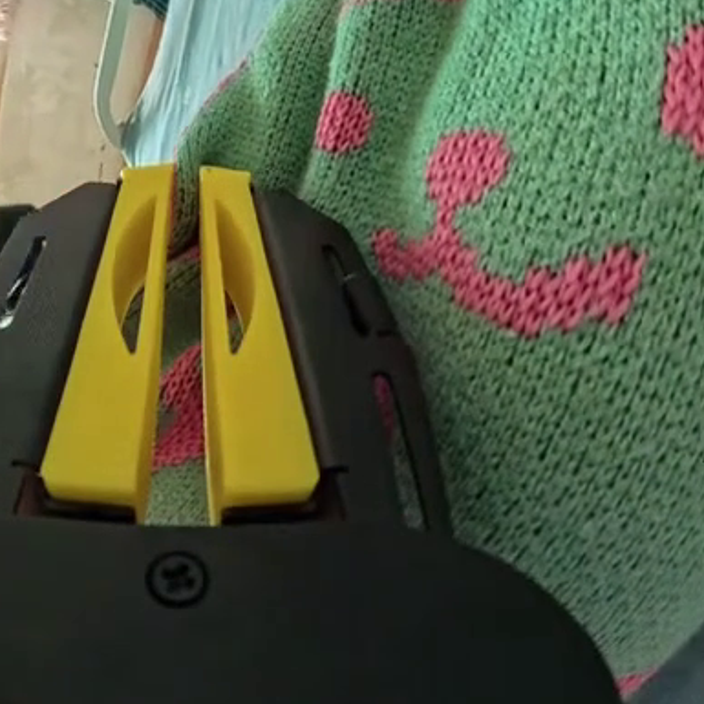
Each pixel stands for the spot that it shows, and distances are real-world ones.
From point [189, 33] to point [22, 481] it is 84cm.
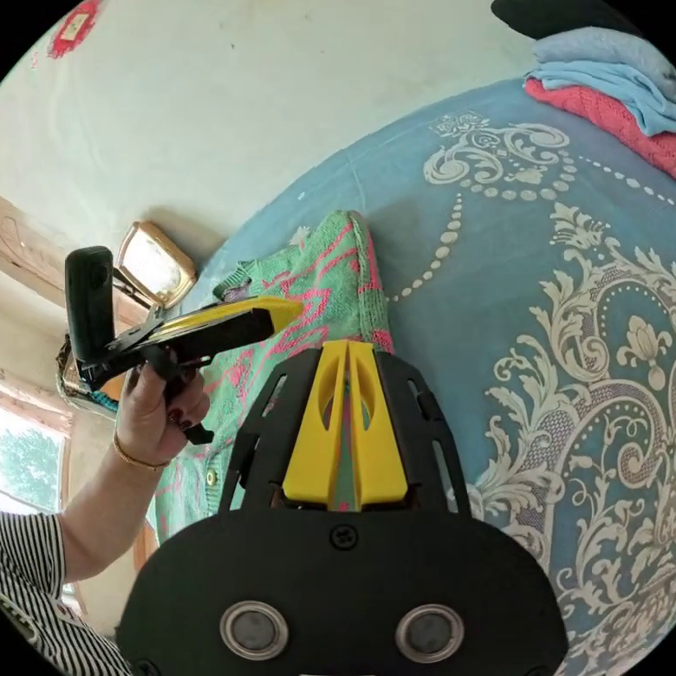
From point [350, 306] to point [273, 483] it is 24cm.
